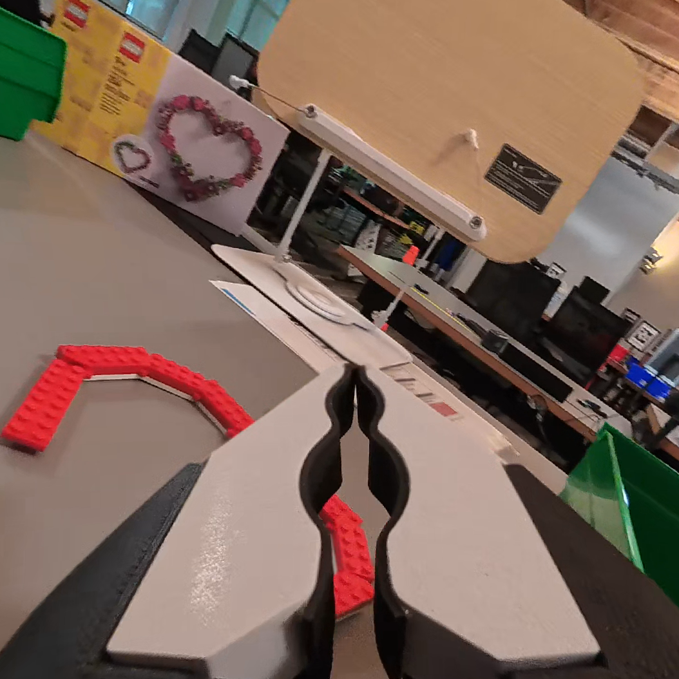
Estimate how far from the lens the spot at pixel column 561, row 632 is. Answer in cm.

6.1 centimetres, roughly.

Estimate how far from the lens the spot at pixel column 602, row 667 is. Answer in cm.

5.7 centimetres, roughly.

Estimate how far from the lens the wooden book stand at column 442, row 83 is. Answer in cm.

55.0 centimetres, roughly.

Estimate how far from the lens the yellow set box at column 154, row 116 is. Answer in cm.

61.2 centimetres, roughly.

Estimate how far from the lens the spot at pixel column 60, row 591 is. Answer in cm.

7.0 centimetres, roughly.

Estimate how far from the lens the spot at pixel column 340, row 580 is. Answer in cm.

21.1 centimetres, roughly.

